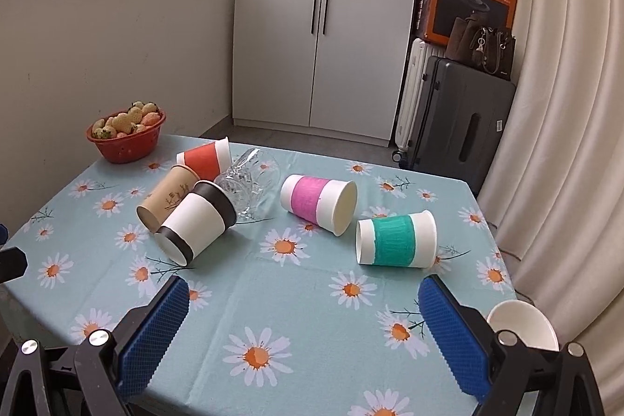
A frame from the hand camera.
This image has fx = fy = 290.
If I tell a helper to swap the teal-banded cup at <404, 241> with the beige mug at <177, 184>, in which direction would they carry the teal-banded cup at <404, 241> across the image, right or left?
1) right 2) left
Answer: 2
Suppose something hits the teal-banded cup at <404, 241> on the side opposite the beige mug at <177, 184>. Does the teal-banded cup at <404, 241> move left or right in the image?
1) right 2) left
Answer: 2
